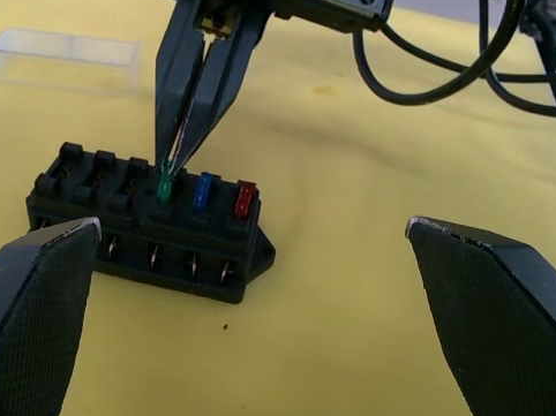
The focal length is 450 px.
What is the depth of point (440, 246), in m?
0.09
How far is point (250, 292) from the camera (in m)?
0.19
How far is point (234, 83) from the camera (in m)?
0.17
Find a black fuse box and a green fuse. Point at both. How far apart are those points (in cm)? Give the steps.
Black fuse box: at (181, 246), depth: about 17.5 cm
Green fuse: at (166, 182), depth: about 17.8 cm
Difference across the image: about 2.5 cm
Depth difference = 17.8 - 17.5 = 0.3 cm
Total distance = sqrt(difference across the image^2 + depth difference^2) = sqrt(2.5^2 + 0.3^2) = 2.5 cm
